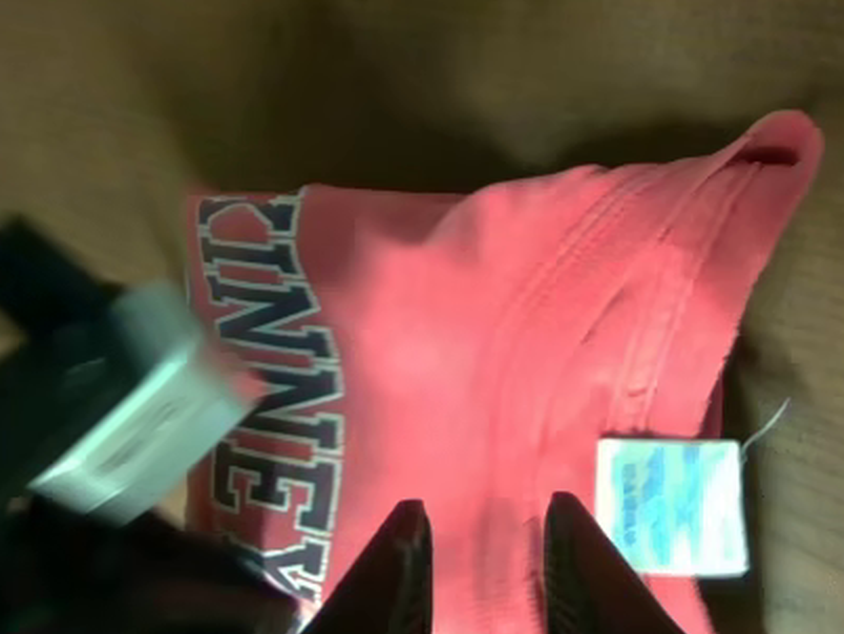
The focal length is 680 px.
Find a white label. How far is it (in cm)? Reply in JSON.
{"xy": [668, 481], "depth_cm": 16.2}
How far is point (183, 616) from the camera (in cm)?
17.1
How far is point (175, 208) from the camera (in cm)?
27.6
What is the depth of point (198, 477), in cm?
21.2
